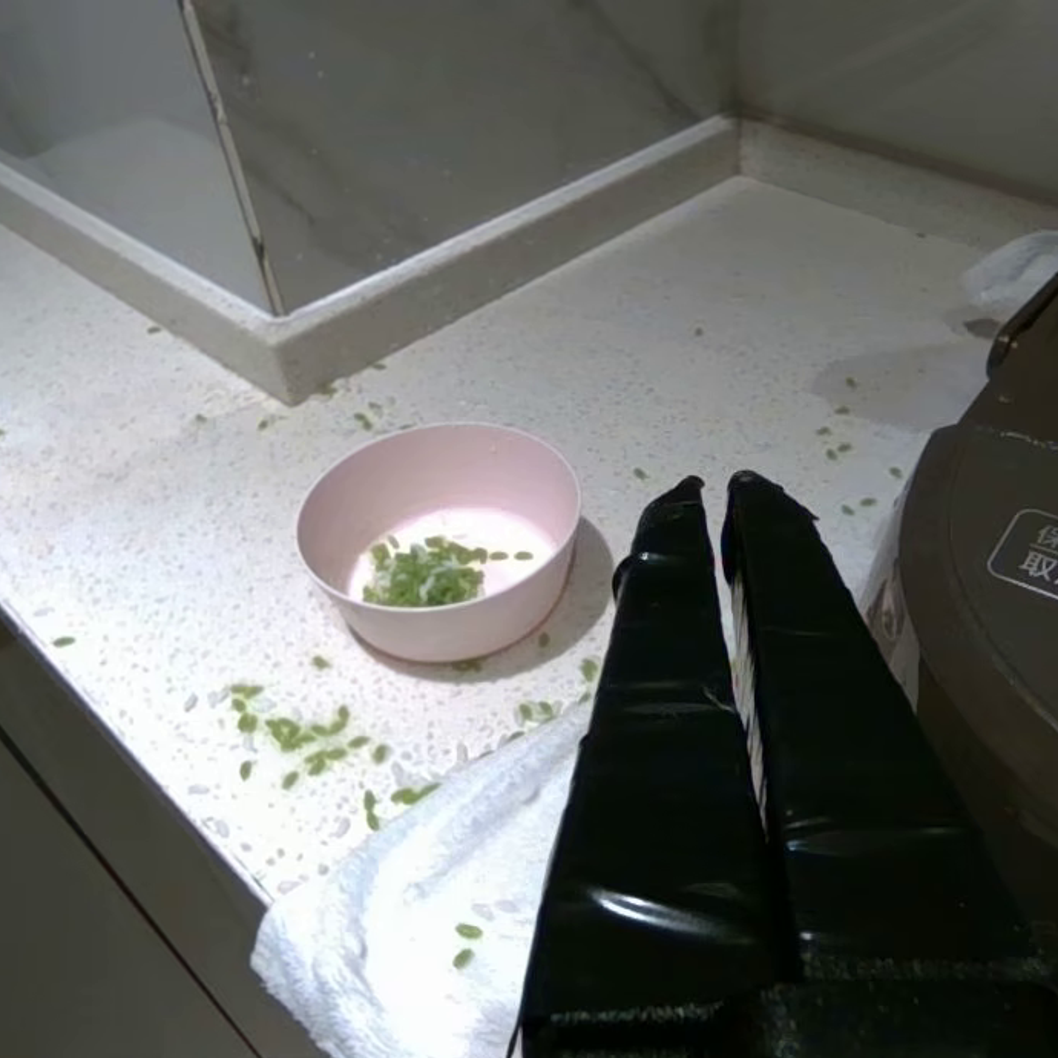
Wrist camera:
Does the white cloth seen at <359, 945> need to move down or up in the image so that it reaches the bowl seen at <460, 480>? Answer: Up
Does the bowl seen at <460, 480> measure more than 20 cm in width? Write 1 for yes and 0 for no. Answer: 0
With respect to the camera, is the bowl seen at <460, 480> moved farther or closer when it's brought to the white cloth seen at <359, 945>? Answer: Closer
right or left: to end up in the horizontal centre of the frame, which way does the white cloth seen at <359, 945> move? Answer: Right
